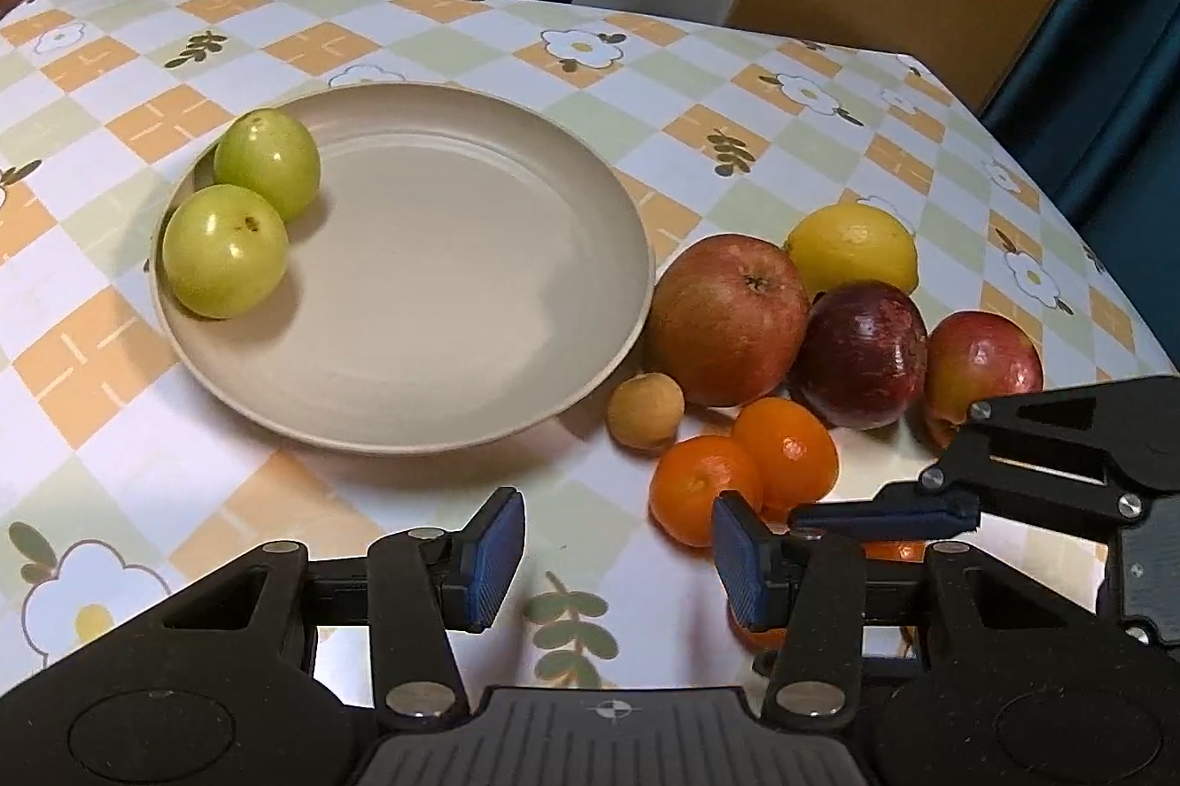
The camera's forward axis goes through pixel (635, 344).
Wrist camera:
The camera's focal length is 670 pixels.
Q: Determine the vector, in centimeters, from the camera's origin to the green apple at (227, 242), with components along x right, y up, z forward.
A: -12.7, 3.4, 18.8
